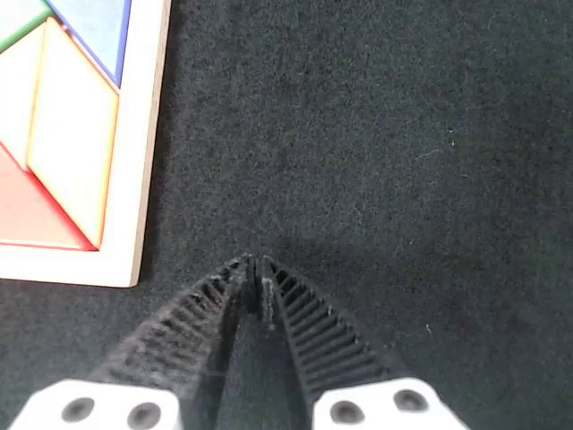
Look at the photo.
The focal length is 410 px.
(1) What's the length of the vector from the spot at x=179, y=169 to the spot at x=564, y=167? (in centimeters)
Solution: about 13.4 centimeters
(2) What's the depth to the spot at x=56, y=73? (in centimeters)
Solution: about 13.3 centimeters
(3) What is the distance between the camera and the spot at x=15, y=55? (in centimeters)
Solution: about 13.4 centimeters
